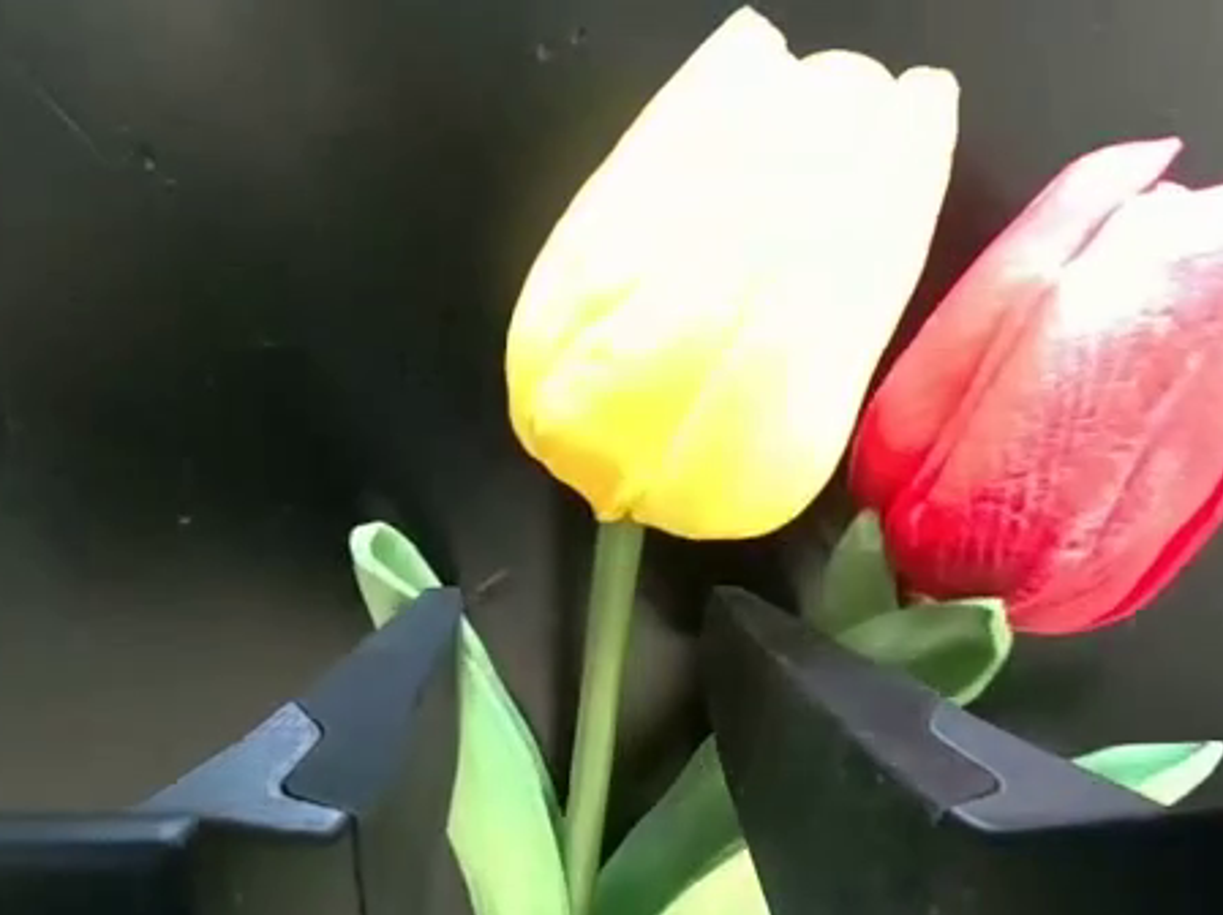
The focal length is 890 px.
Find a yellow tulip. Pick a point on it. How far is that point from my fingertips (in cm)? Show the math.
Where the fingertips would meet: at (605, 633), depth ≈ 10.9 cm
Yellow tulip: at (728, 300), depth ≈ 7.1 cm
Forward = object depth - fingertip depth = 7.1 - 10.9 = -3.8 cm
Right of the fingertips ≈ 0.6 cm
Down from the fingertips ≈ -3.3 cm
Total distance = √(forward² + right² + down²) = √((-3.8)² + 0.6² + (-3.3)²) = 5.1 cm
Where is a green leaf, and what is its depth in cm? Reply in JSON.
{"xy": [483, 777], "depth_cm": 10.4}
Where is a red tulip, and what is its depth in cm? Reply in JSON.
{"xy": [1085, 396], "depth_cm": 7.5}
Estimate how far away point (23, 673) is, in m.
0.106
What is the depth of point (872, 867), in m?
0.068
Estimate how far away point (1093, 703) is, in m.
0.121
